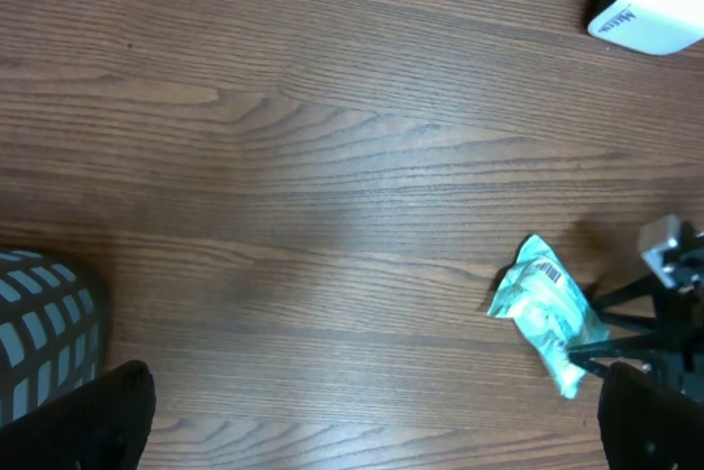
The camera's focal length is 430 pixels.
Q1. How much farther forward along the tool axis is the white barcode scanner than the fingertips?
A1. 12 inches.

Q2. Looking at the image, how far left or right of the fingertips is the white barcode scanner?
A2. Right by 9 inches.

